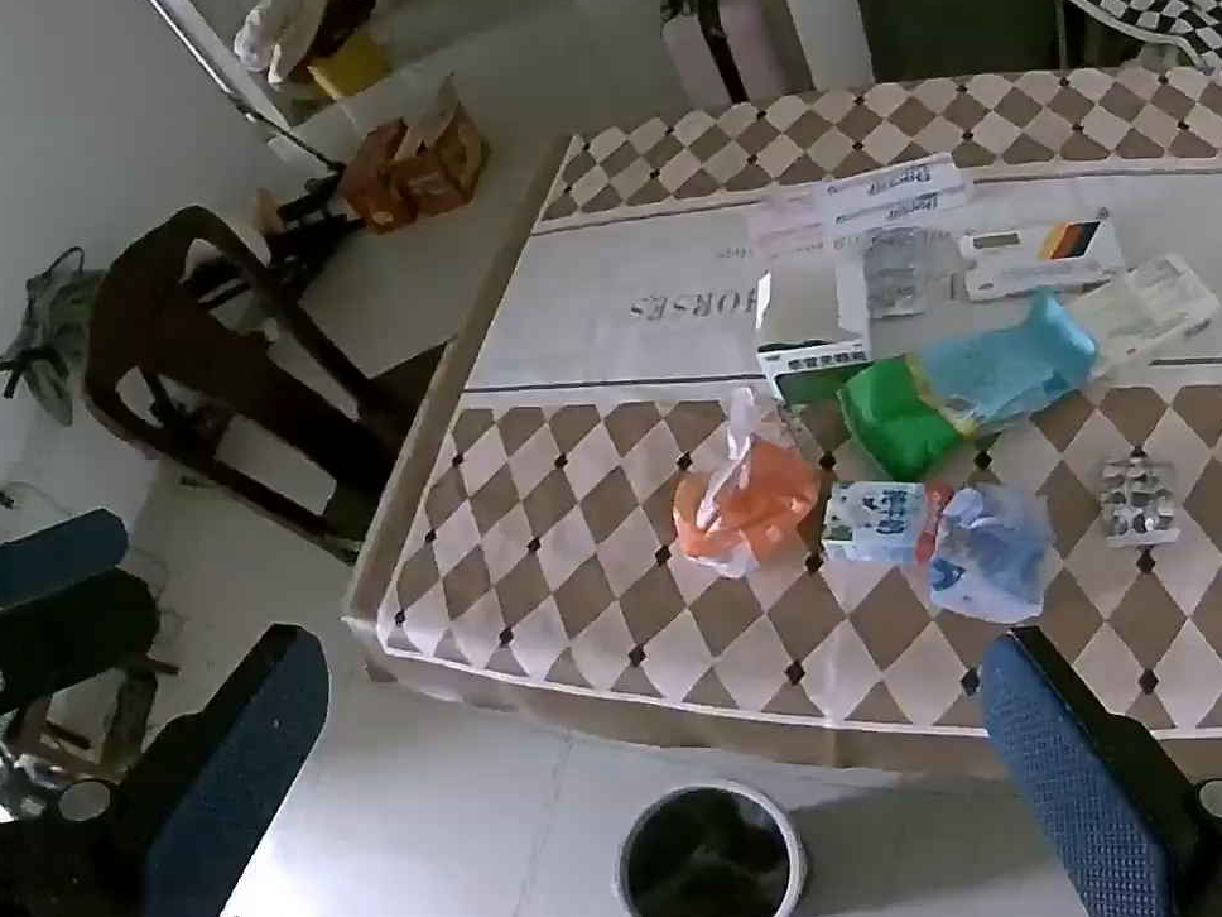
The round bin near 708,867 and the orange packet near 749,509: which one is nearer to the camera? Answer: The orange packet.
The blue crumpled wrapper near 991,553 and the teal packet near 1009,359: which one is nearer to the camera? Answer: The blue crumpled wrapper.
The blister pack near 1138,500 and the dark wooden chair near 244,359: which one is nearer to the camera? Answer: The blister pack.
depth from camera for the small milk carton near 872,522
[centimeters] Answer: 50.1 cm.
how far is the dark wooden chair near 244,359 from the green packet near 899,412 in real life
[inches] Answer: 39.1 in.
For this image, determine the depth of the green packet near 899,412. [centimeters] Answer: 53.6 cm.
